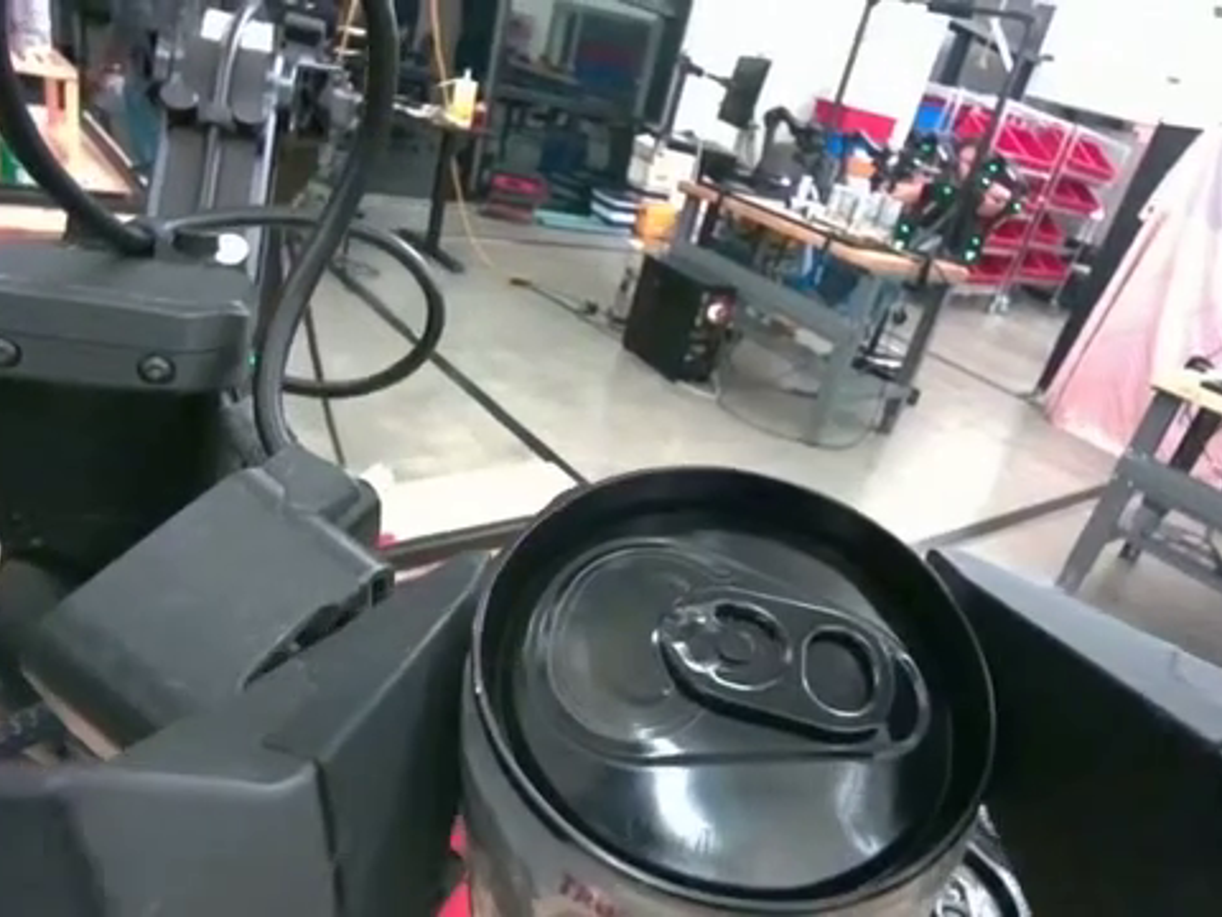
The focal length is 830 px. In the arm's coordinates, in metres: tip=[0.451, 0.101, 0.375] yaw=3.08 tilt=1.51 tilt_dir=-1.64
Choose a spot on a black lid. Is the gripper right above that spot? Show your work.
Black lid: pixel (731, 666)
Going straight down, the gripper lands at: (730, 592)
Gap right in the image ≈ -0.004 m
Gap up in the image ≈ -0.022 m
Image right, in the arm's axes = (cos(yaw), sin(yaw)) = (cos(3.08), sin(3.08)) = (-0.998, 0.062)
Image up, in the arm's axes = (-sin(yaw), cos(yaw)) = (-0.062, -0.998)
Move = gap right × image right + gap up × image up = -0.004 × (-0.998, 0.062) + (-0.022) × (-0.062, -0.998) = (0.005, 0.022) m
Goal = tip + move = (0.451, 0.101) + (0.005, 0.022) = (0.456, 0.123) m
Length of the move = √(0.005² + 0.022²) = 0.023 m
Lined up (within 0.02 m)? 0.023 ≥ 0.02, so no
